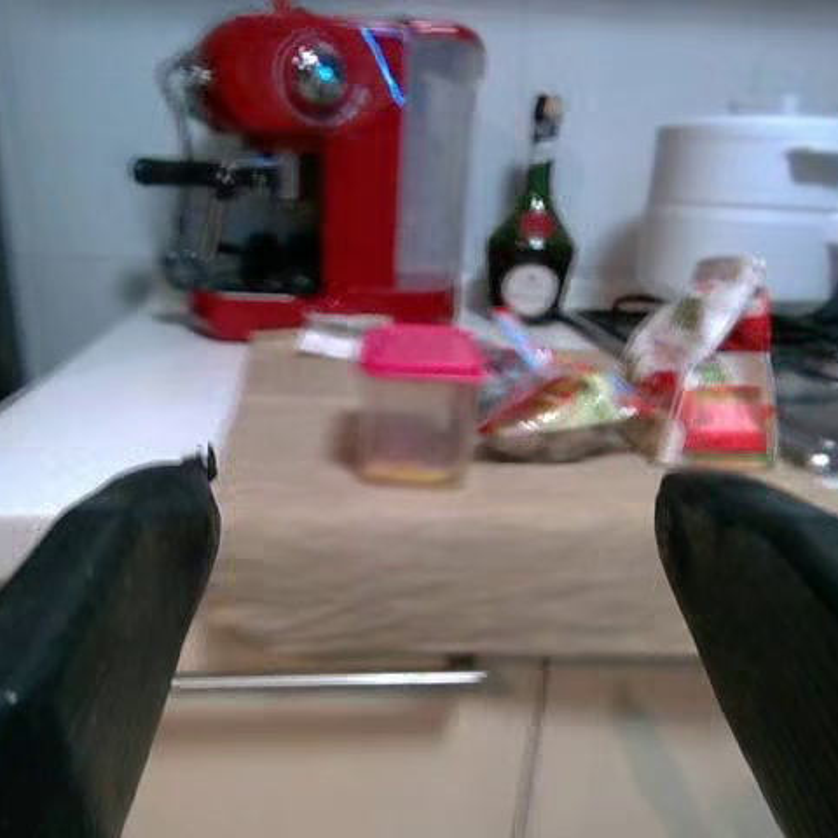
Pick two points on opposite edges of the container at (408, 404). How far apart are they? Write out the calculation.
True size ≈ 5.5 cm
Opposite edges: (364, 403), (474, 406)
Size in pixels = √((474 − 364)² + (406 − 403)²) = 110 px
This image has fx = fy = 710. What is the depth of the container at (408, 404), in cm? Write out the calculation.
Distance from the camera = focal length × true size / size in pixels = 710 × 5.5 / 110 = 35.5 cm
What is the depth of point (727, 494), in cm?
8.4
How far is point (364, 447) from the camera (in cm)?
37.4
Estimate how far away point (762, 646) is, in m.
0.07
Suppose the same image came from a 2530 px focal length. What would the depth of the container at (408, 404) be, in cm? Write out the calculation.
Distance from the camera = focal length × true size / size in pixels = 2530 × 5.5 / 110 = 126.5 cm
